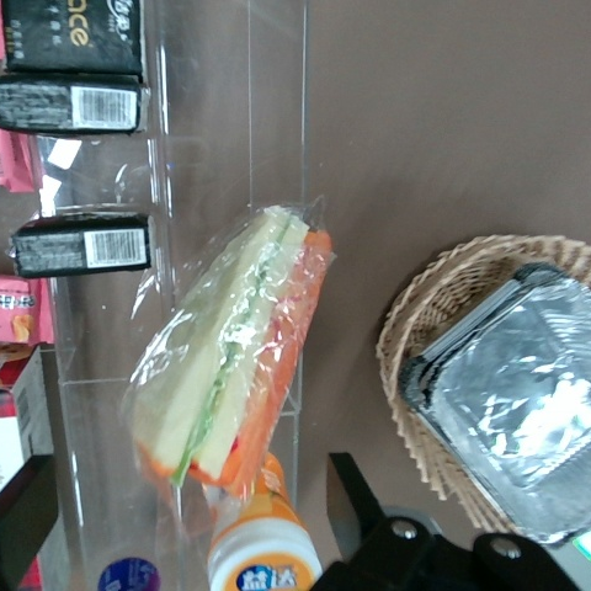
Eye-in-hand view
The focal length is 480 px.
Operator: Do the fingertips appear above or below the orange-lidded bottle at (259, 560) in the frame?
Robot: above
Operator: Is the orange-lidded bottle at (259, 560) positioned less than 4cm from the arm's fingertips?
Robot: no
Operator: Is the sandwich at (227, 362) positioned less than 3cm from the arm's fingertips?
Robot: no
